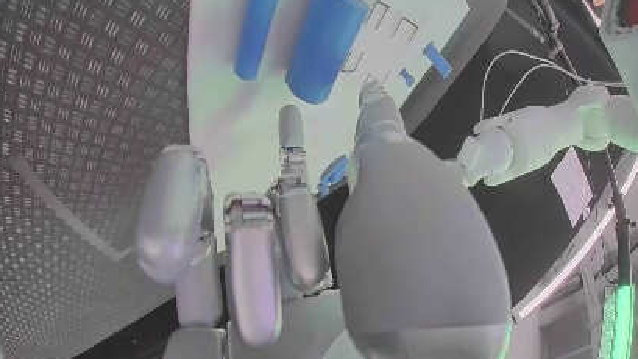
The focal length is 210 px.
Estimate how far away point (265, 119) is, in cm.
16.2
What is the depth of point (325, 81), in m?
0.125
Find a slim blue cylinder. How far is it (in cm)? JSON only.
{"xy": [334, 17], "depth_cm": 9.9}
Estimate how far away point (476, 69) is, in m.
0.678
